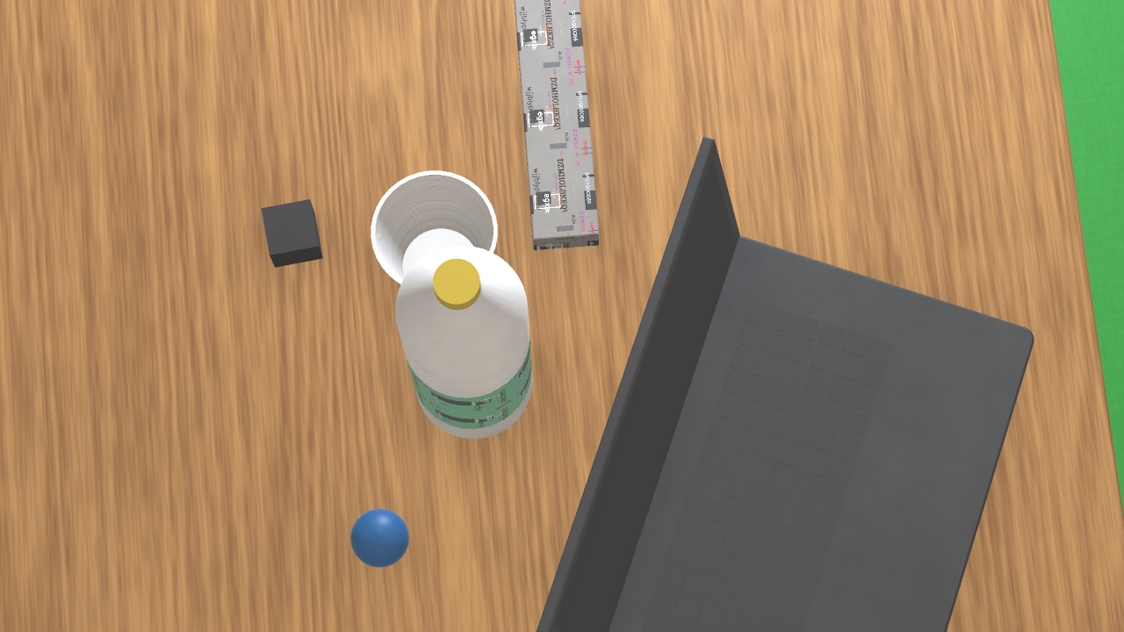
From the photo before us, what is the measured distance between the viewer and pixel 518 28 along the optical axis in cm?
200.3

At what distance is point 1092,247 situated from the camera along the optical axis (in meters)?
2.714

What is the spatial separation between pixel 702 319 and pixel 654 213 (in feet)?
0.370

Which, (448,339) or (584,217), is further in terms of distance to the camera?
(584,217)

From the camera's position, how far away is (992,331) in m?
1.969

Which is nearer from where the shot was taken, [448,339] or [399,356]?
[448,339]

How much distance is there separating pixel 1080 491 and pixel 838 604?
20.2 centimetres

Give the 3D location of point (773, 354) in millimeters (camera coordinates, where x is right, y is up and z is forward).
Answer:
(157, -28, 1965)

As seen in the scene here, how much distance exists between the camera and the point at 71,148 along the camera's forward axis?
2.016 metres

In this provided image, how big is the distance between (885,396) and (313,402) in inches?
16.77

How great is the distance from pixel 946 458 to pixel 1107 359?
0.791m

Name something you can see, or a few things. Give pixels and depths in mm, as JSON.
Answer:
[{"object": "cube", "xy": [291, 233], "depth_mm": 1962}, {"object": "bottle", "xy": [466, 341], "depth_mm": 1712}]

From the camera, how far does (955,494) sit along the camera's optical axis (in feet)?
6.369

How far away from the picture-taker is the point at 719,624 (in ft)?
6.296

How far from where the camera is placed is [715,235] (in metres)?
1.884

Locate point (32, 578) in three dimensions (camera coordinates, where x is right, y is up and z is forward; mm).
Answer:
(-390, -194, 1941)

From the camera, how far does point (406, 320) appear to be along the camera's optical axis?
173.3 cm
